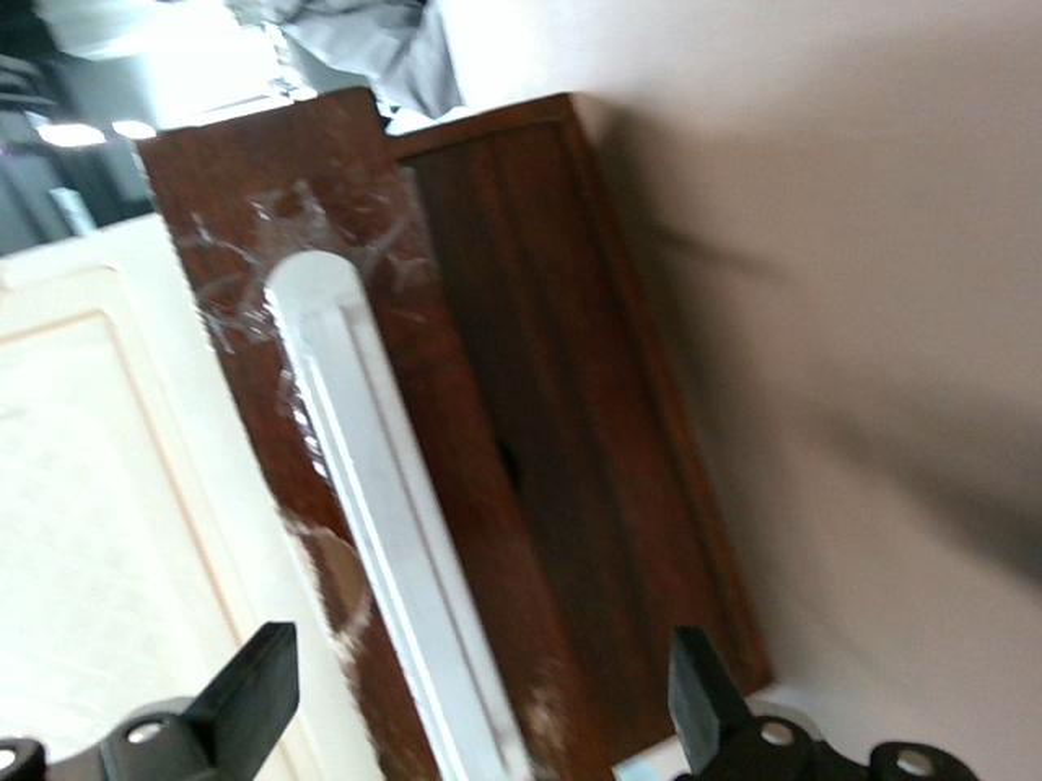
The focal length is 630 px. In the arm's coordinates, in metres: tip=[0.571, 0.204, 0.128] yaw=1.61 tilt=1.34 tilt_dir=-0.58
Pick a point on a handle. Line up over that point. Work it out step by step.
Handle: pixel (393, 539)
Where the gripper would land: (919, 407)
Offset right in the picture: about -0.037 m
Offset up in the picture: about -0.037 m
Picture right, in the arm's axes = (cos(yaw), sin(yaw)) = (cos(1.61), sin(1.61)) = (-0.039, 0.999)
Picture up, in the arm's axes = (-sin(yaw), cos(yaw)) = (-0.999, -0.039)
Move = offset right * picture right + offset up * picture up = -0.037 * (-0.039, 0.999) + (-0.037) * (-0.999, -0.039) = (0.038, -0.036) m
Target = tip + move = (0.571, 0.204) + (0.038, -0.036) = (0.609, 0.168) m
Length of the move = sqrt(0.038^2 + (-0.036)^2) = 0.052 m
Lined up before moving (within 0.02 m)? 0.052 >= 0.02, so no
